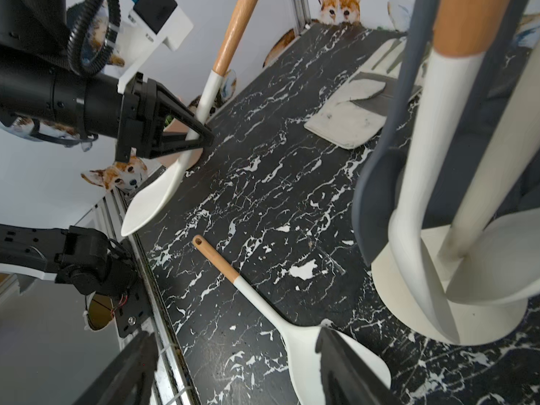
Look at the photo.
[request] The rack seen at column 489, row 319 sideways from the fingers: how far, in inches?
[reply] About 10.1 in to the right.
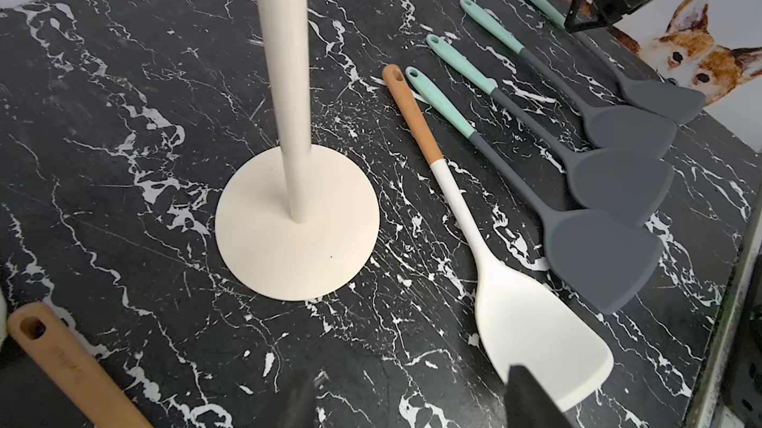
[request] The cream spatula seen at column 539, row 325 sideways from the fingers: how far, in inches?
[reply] About 4.2 in to the right.
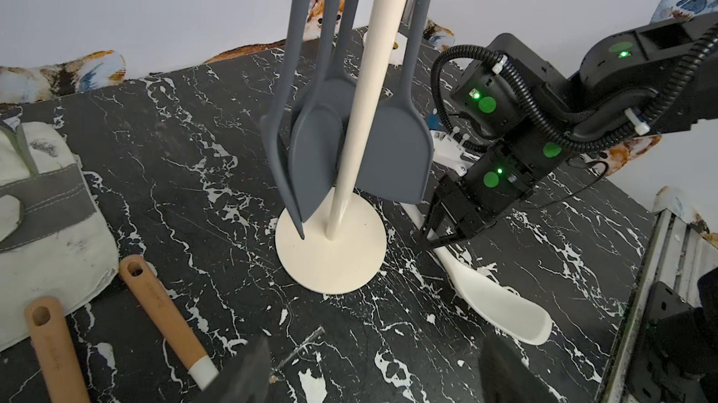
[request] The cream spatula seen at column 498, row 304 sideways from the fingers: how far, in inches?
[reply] About 5.5 in to the right.
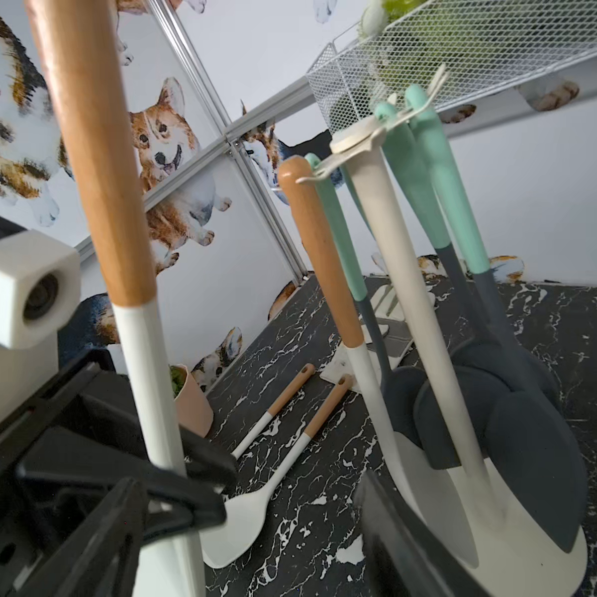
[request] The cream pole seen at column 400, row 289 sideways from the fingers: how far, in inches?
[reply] About 3.8 in to the right.
